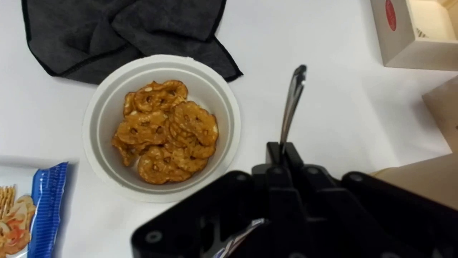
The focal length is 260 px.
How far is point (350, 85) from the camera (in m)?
0.364
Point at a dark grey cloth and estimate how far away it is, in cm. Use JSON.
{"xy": [136, 28], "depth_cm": 32.9}
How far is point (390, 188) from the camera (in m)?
0.113
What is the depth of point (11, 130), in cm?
30.5
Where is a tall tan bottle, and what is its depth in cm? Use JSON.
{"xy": [422, 179], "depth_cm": 20.7}
